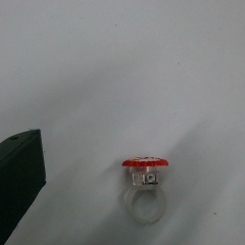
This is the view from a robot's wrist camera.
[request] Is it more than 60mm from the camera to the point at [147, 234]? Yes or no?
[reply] yes
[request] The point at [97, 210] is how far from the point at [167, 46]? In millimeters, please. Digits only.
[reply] 132
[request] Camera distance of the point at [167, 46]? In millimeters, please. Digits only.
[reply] 176
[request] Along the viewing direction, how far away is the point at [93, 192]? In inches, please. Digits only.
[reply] 4.9
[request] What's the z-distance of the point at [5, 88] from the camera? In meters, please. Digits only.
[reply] 0.138
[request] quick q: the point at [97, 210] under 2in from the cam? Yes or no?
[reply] no
